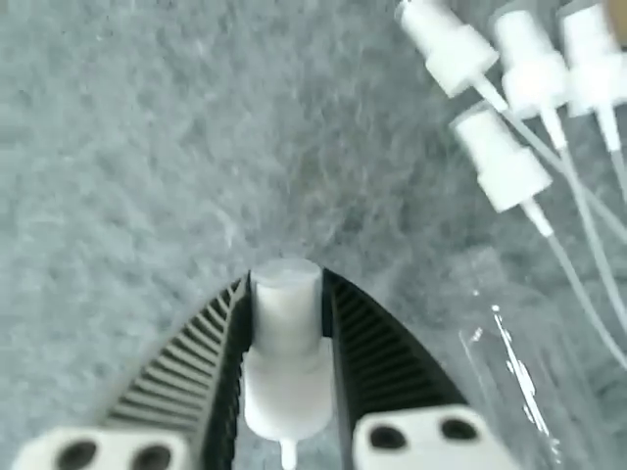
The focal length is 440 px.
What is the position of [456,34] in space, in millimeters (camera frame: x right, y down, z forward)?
(58, -82, 179)

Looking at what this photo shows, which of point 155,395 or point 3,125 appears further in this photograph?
point 3,125

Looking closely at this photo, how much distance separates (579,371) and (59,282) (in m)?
0.235

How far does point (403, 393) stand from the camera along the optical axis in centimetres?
8.8

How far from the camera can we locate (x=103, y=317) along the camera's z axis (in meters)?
0.214

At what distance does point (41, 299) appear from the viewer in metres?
0.219

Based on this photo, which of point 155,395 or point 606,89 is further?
point 606,89

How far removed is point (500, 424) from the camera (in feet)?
0.590

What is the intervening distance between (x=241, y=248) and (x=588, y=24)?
0.166m

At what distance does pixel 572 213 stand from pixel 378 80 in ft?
0.313

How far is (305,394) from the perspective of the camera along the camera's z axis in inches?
5.17

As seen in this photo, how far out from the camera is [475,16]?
18.4 cm

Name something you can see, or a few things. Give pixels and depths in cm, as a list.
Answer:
- loose spray tops (505, 171): 17.6 cm

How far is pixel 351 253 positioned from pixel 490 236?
0.191 ft

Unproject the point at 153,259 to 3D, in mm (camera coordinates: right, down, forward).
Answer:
(-75, 10, 208)

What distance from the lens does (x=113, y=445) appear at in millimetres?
72

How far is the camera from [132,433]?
0.247 feet
